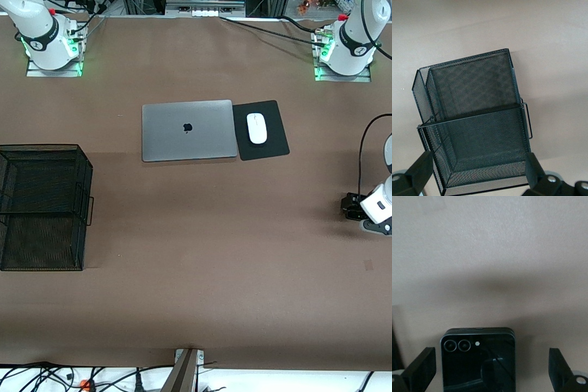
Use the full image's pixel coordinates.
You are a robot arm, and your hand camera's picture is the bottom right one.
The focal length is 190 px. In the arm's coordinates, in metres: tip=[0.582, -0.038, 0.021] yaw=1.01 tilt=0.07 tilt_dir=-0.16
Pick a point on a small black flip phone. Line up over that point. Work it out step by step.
Small black flip phone: pixel (478, 361)
Going straight down, the gripper lands at: (493, 346)
Offset right in the picture ≈ -0.014 m
Offset up in the picture ≈ -0.013 m
Picture right, in the arm's axes = (cos(yaw), sin(yaw)) = (cos(1.01), sin(1.01)) = (0.532, 0.847)
Picture up, in the arm's axes = (-sin(yaw), cos(yaw)) = (-0.847, 0.532)
Move = offset right × picture right + offset up × picture up = -0.014 × (0.532, 0.847) + (-0.013) × (-0.847, 0.532) = (0.004, -0.019) m
Goal = tip + move = (0.582, -0.038) + (0.004, -0.019) = (0.586, -0.057) m
Length of the move = √(0.004² + (-0.019)²) = 0.019 m
Lined up before the move (within 0.02 m)? 0.019 < 0.02, so yes
